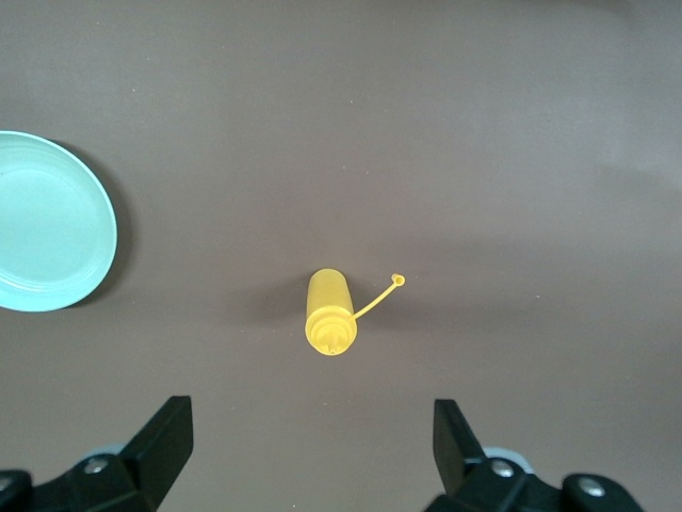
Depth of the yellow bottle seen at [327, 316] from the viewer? 36.9 cm
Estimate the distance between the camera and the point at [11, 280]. 47.6 cm
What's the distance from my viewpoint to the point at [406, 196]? 49.5 cm
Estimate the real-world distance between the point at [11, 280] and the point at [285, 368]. 33.9 cm
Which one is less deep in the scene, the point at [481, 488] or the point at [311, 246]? the point at [481, 488]
